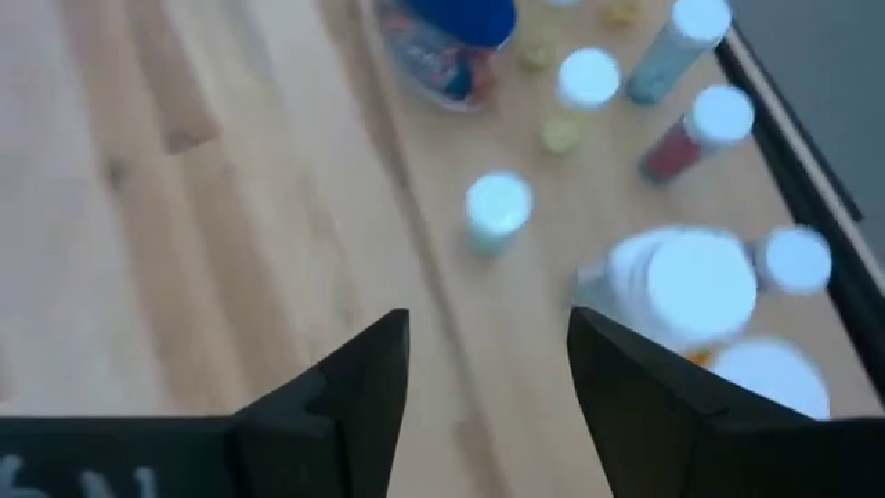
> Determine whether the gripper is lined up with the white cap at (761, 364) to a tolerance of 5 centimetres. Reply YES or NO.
NO
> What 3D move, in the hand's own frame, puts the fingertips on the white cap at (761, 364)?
10.7 centimetres right, 4.2 centimetres down, 4.6 centimetres forward
